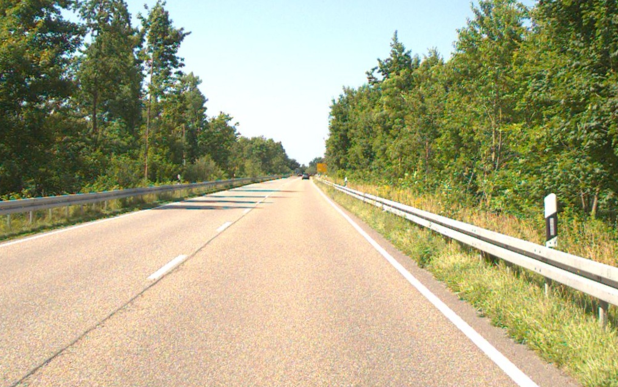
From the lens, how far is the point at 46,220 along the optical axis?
89.9ft

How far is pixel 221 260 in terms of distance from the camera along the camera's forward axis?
17264 mm

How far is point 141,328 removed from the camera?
9.70 m

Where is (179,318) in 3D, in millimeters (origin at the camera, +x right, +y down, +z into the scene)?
(-1350, 1243, 10348)

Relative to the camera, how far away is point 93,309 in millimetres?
11069

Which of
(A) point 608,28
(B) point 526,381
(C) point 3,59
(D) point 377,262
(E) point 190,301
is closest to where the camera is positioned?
(B) point 526,381

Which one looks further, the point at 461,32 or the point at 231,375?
the point at 461,32

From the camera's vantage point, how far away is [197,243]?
69.5 ft

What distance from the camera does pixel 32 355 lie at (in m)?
8.31

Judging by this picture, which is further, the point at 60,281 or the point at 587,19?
the point at 587,19

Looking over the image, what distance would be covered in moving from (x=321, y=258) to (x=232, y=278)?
3.67 m

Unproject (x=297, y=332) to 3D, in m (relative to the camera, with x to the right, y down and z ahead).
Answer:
(-0.11, 1.28, 9.52)

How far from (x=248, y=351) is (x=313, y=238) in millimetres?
14643

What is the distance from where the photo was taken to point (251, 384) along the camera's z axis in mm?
7243

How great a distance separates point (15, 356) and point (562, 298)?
5403 mm

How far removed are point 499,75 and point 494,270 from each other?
19.5 metres

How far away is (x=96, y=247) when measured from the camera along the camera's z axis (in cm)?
1968

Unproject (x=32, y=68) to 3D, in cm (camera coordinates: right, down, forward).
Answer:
(-1083, -467, 3854)

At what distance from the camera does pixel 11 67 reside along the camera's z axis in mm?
38464

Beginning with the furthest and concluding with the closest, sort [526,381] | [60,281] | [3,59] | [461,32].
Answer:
[3,59] → [461,32] → [60,281] → [526,381]

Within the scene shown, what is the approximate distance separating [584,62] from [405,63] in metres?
46.9

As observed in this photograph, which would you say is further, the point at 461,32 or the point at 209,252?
the point at 461,32

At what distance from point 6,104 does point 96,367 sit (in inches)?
1336
